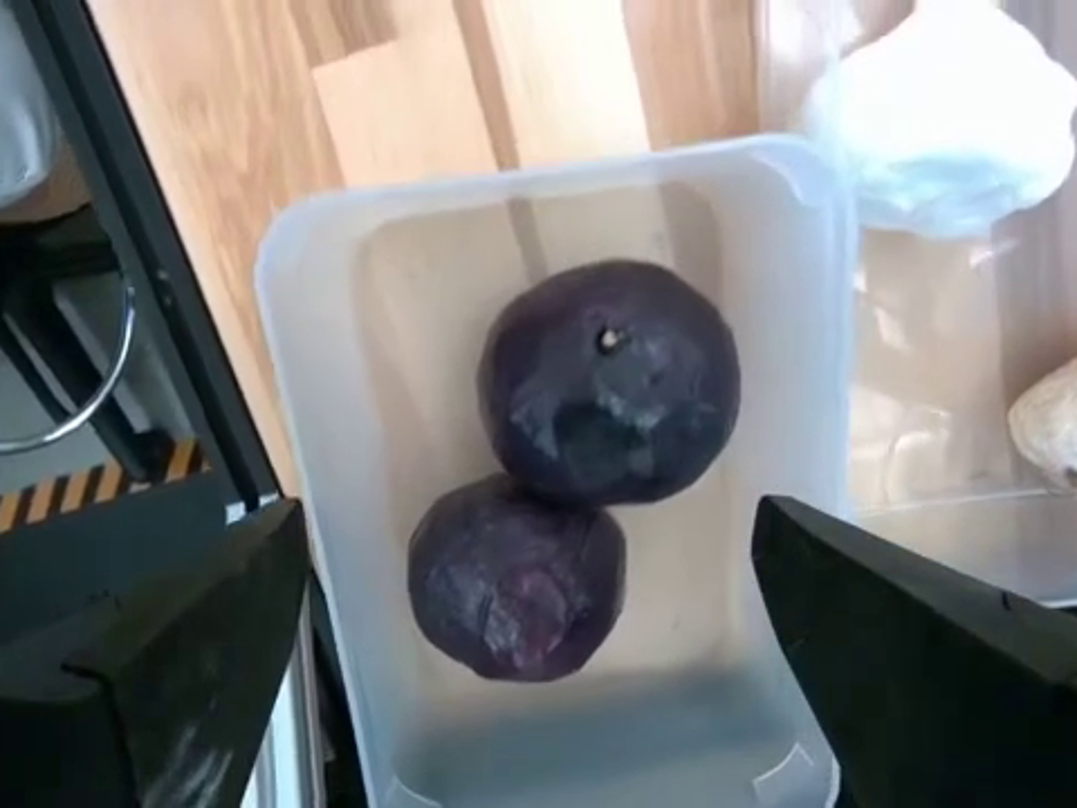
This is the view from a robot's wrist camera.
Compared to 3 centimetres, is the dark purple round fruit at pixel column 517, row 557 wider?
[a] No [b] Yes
[b]
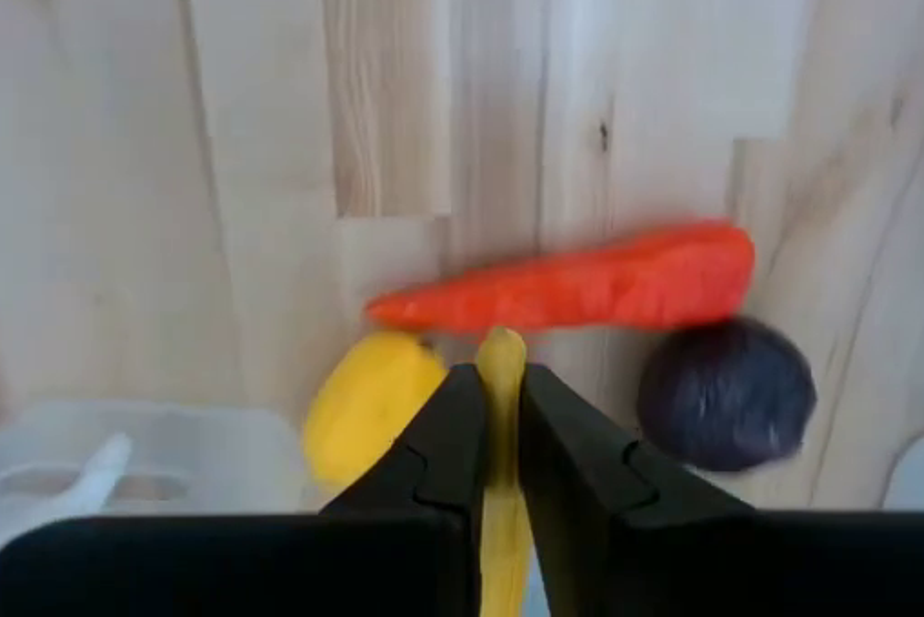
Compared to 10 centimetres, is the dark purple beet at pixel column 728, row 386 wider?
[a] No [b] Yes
[a]
